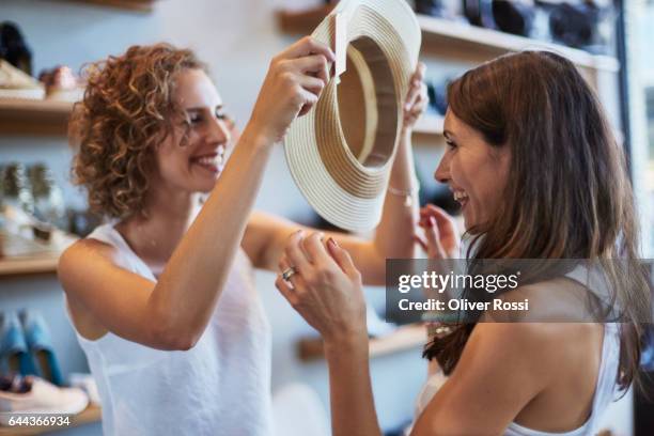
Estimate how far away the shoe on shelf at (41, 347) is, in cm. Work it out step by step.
Edge pixels: (30, 310), (52, 383)
Actual span ≈ 17.7 cm
Apparent span = √((52 - 30)² + (383 - 310)²) = 76 px
Focal length ≈ 680 px
Distance from the camera = focal length · actual span / apparent span = 680 · 17.7 / 76 = 158.4 cm
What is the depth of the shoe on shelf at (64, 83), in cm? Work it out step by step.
Edge pixels: (43, 84), (82, 84)
Actual span ≈ 8.7 cm
Apparent span = 82 - 43 = 39 px
Distance from the camera = focal length · actual span / apparent span = 680 · 8.7 / 39 = 151.7 cm
